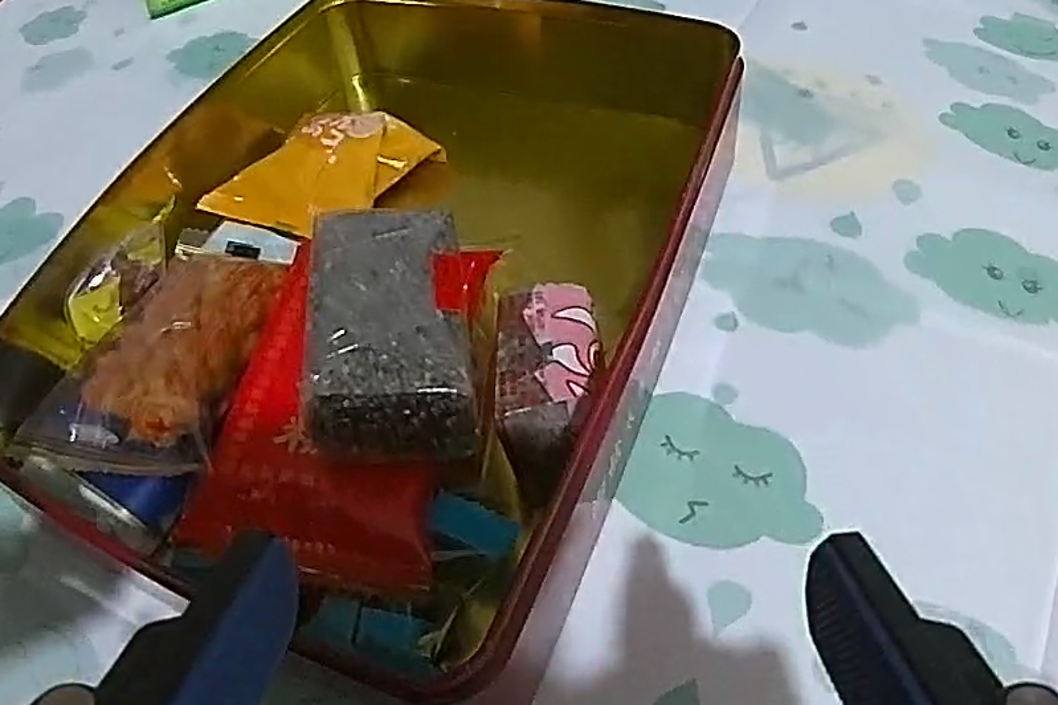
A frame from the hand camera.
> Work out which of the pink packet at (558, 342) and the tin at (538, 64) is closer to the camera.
pink packet
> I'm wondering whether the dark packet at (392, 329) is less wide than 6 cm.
yes
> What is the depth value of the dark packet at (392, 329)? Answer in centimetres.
17.3
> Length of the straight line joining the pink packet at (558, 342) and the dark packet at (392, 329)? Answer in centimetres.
4.7
